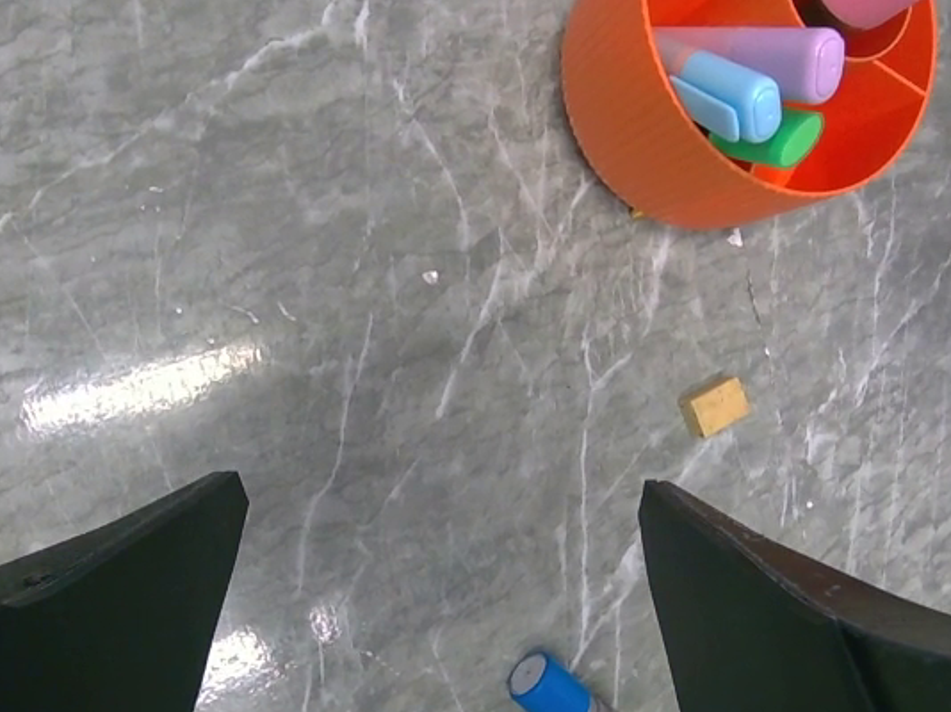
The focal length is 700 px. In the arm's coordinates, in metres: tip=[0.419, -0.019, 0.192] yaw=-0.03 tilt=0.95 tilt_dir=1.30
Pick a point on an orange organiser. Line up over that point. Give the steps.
Orange organiser: pixel (638, 139)
Where the gripper would land: (337, 458)
Gap right in the image ≈ 0.115 m
Gap up in the image ≈ 0.138 m
Image right, in the arm's axes = (cos(yaw), sin(yaw)) = (cos(-0.03), sin(-0.03)) = (1.000, -0.030)
Image up, in the arm's axes = (-sin(yaw), cos(yaw)) = (0.030, 1.000)
Move = gap right × image right + gap up × image up = 0.115 × (1.000, -0.030) + 0.138 × (0.030, 1.000) = (0.119, 0.135) m
New position = tip + move = (0.419, -0.019) + (0.119, 0.135) = (0.538, 0.116) m
Length of the move = √(0.119² + 0.135²) = 0.180 m
Lined up already (within 0.02 m)? 0.180 ≥ 0.02, so no
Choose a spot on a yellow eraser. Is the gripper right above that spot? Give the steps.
Yellow eraser: pixel (713, 406)
Where the gripper would land: (337, 458)
Gap right in the image ≈ 0.194 m
Gap up in the image ≈ 0.028 m
Image right, in the arm's axes = (cos(yaw), sin(yaw)) = (cos(-0.03), sin(-0.03)) = (1.000, -0.030)
Image up, in the arm's axes = (-sin(yaw), cos(yaw)) = (0.030, 1.000)
Move = gap right × image right + gap up × image up = 0.194 × (1.000, -0.030) + 0.028 × (0.030, 1.000) = (0.195, 0.022) m
New position = tip + move = (0.419, -0.019) + (0.195, 0.022) = (0.614, 0.003) m
Length of the move = √(0.195² + 0.022²) = 0.196 m
Lined up (within 0.02 m)? 0.196 ≥ 0.02, so no
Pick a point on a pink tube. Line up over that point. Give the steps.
Pink tube: pixel (864, 4)
Where the gripper would land: (337, 458)
Gap right in the image ≈ 0.162 m
Gap up in the image ≈ 0.164 m
Image right, in the arm's axes = (cos(yaw), sin(yaw)) = (cos(-0.03), sin(-0.03)) = (1.000, -0.030)
Image up, in the arm's axes = (-sin(yaw), cos(yaw)) = (0.030, 1.000)
Move = gap right × image right + gap up × image up = 0.162 × (1.000, -0.030) + 0.164 × (0.030, 1.000) = (0.167, 0.159) m
New position = tip + move = (0.419, -0.019) + (0.167, 0.159) = (0.586, 0.140) m
Length of the move = √(0.167² + 0.159²) = 0.231 m
Lined up already (within 0.02 m)? 0.231 ≥ 0.02, so no
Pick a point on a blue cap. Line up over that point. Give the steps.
Blue cap: pixel (544, 686)
Where the gripper would land: (337, 458)
Gap right in the image ≈ 0.094 m
Gap up in the image ≈ -0.105 m
Image right, in the arm's axes = (cos(yaw), sin(yaw)) = (cos(-0.03), sin(-0.03)) = (1.000, -0.030)
Image up, in the arm's axes = (-sin(yaw), cos(yaw)) = (0.030, 1.000)
Move = gap right × image right + gap up × image up = 0.094 × (1.000, -0.030) + (-0.105) × (0.030, 1.000) = (0.091, -0.108) m
New position = tip + move = (0.419, -0.019) + (0.091, -0.108) = (0.510, -0.127) m
Length of the move = √(0.091² + (-0.108)²) = 0.141 m
Lined up already (within 0.02 m)? 0.141 ≥ 0.02, so no
